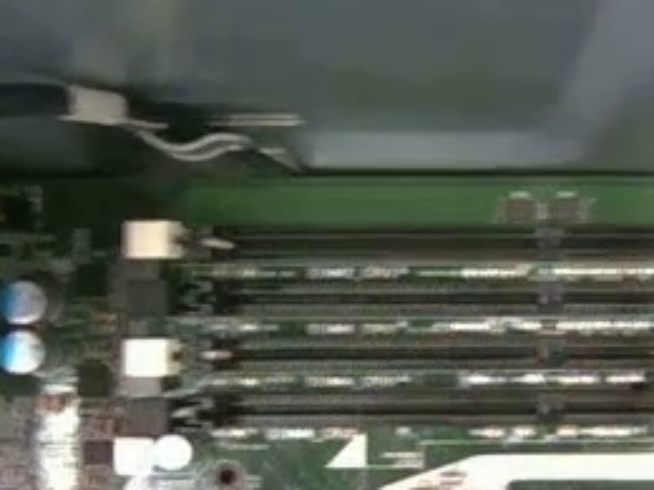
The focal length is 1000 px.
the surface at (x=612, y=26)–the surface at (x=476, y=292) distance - 8.5cm
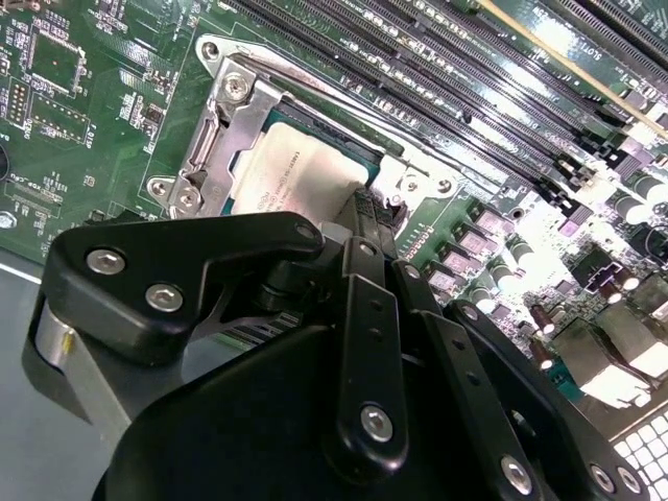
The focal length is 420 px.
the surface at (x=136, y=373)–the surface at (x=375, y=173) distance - 10.5cm
